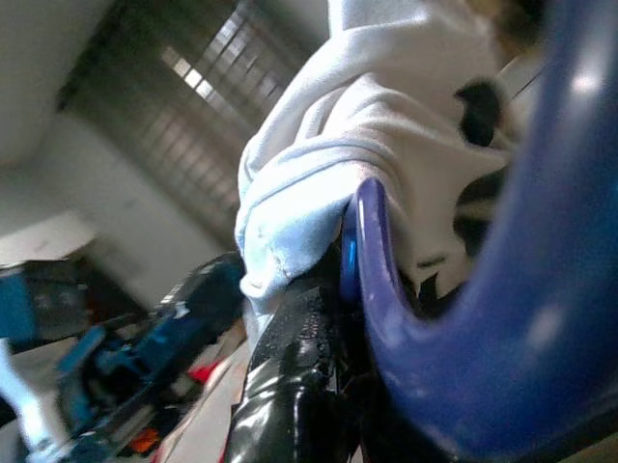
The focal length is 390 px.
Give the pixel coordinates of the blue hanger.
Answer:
(406, 318)

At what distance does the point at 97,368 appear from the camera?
0.165 m

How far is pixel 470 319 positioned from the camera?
0.052 metres

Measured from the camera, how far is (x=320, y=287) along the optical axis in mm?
71

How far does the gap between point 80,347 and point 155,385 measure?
36 mm

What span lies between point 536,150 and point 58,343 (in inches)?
7.86

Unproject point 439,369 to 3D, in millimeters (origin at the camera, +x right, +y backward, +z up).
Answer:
(21, -61, -22)

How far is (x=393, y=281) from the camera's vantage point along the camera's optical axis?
0.067 metres

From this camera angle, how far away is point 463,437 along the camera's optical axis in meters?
0.054

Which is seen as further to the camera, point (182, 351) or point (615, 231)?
point (182, 351)

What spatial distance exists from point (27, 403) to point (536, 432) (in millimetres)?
189

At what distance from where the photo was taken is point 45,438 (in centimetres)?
15.7

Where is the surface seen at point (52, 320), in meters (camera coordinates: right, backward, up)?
(-0.121, -0.184, -0.043)

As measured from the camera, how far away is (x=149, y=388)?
0.578 feet

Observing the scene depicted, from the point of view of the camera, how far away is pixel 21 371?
16.7 cm

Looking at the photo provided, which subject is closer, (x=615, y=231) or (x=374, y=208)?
(x=615, y=231)

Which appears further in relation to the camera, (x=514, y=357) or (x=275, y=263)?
(x=275, y=263)
